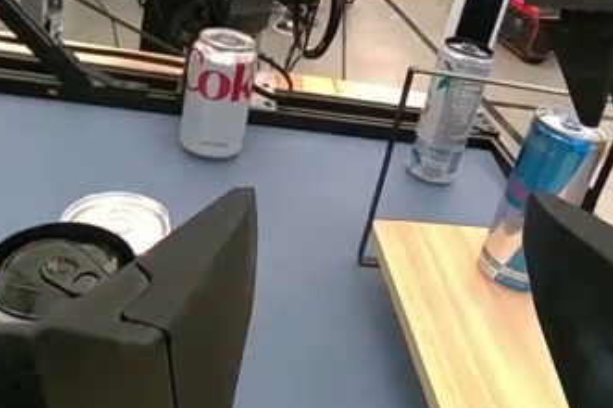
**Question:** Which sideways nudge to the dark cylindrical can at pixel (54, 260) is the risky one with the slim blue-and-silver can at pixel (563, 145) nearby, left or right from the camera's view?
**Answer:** right

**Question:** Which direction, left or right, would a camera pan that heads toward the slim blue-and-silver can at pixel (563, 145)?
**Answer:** right

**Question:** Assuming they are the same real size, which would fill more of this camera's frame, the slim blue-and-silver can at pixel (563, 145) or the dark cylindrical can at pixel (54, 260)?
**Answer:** the dark cylindrical can

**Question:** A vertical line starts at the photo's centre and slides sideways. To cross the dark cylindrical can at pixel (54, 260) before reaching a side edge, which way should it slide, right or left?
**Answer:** left

